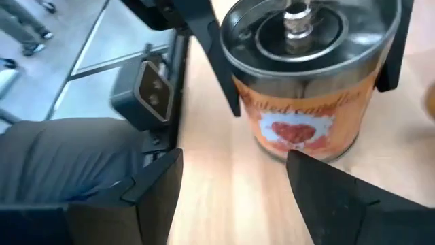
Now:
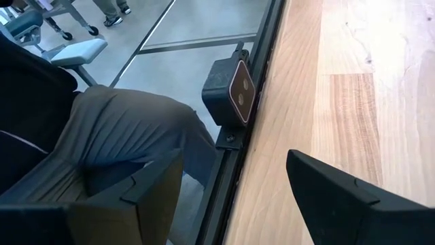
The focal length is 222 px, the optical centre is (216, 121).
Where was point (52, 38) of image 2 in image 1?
out of view
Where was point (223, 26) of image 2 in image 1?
[157, 36]
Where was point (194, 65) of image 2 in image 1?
hidden
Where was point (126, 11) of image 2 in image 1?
[46, 36]
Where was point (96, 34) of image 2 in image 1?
[15, 66]
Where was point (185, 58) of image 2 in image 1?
hidden
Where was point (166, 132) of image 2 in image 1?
[112, 154]
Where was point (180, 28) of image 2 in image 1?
[112, 45]
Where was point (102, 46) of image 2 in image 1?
[13, 77]
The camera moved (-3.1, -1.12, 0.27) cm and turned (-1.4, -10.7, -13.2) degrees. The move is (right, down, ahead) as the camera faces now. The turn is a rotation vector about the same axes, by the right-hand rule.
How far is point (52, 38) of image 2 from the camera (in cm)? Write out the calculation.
Match in image 1: out of view, so can't triangulate
Estimated depth ≈ 297.8 cm
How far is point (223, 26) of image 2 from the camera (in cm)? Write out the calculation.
Match in image 1: (157, 36)
Lens distortion: small
Without the rotation = (157, 36) rotated by (1.4, 10.7, 13.2) degrees = (220, 25)
Shift in x = 220 - 223 = -3 px, too small to triangulate
Estimated depth ≈ 192.0 cm
